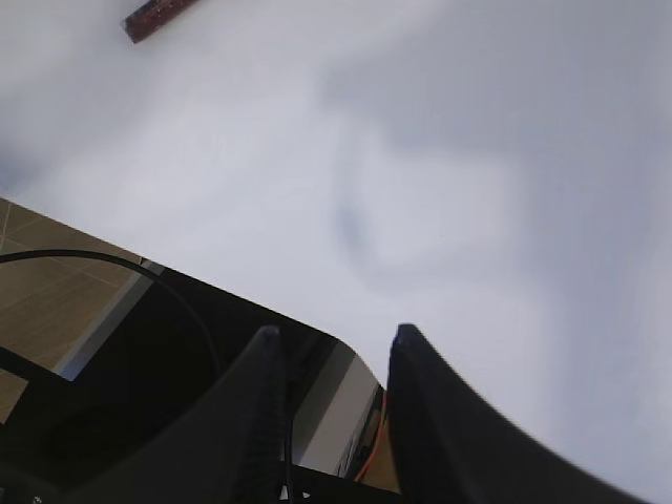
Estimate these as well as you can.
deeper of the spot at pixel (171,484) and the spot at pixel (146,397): The spot at pixel (146,397).
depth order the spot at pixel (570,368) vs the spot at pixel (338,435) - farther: The spot at pixel (338,435).
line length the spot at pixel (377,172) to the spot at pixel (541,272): 109 mm.
